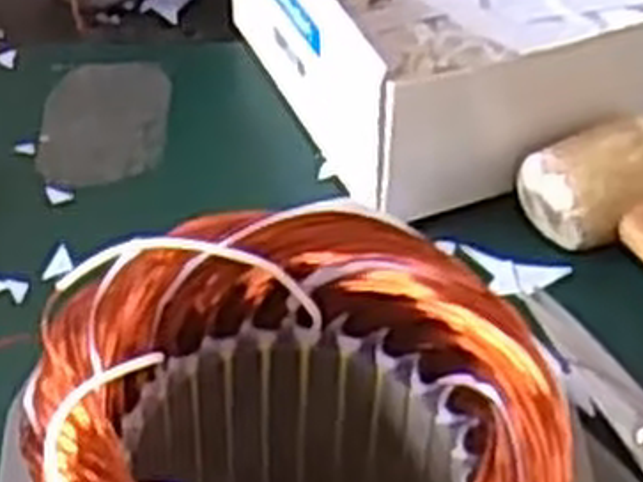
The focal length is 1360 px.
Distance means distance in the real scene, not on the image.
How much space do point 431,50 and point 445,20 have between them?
2.2 centimetres

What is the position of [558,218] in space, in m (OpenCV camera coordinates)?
(0.092, -0.009, 0.545)

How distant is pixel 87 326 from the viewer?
334mm

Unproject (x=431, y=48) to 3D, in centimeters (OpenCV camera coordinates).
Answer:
(4.8, -8.5, 60.3)

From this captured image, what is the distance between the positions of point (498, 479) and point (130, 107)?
365 millimetres

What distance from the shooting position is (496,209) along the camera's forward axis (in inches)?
22.72

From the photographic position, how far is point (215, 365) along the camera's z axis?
379 millimetres

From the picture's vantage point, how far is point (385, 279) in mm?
364

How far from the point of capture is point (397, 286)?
36.3cm

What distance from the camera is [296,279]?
0.366 metres

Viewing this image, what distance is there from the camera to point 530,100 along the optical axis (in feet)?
1.862

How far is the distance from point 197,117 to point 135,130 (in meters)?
0.030

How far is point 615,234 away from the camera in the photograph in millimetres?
547

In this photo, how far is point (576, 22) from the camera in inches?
24.59

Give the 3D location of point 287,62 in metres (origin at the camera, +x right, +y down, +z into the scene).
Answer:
(-0.015, -0.080, 0.612)
